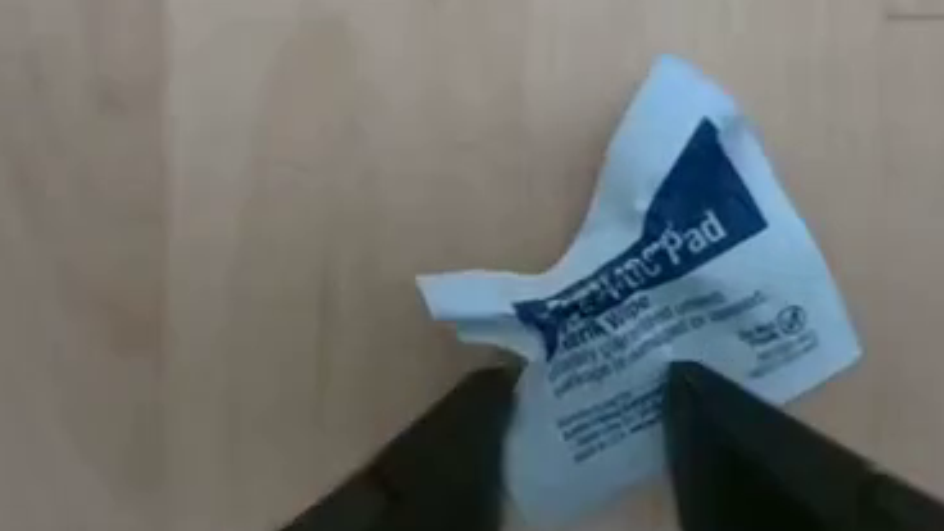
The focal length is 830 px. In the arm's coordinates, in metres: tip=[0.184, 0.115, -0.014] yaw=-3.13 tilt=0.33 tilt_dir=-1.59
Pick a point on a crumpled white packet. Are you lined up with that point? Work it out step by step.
Crumpled white packet: pixel (665, 301)
Spot straight below the gripper: (580, 393)
Gap right in the image ~ 0.008 m
Gap up in the image ~ 0.014 m
Image right, in the arm's axes = (cos(yaw), sin(yaw)) = (cos(-3.13), sin(-3.13)) = (-1.000, -0.012)
Image up, in the arm's axes = (-sin(yaw), cos(yaw)) = (0.012, -1.000)
Move = gap right * image right + gap up * image up = 0.008 * (-1.000, -0.012) + 0.014 * (0.012, -1.000) = (-0.008, -0.014) m
Target = tip + move = (0.184, 0.115) + (-0.008, -0.014) = (0.176, 0.101) m
Length of the move = sqrt((-0.008)**2 + (-0.014)**2) = 0.016 m
Lined up (within 0.02 m)? 0.016 < 0.02, so yes
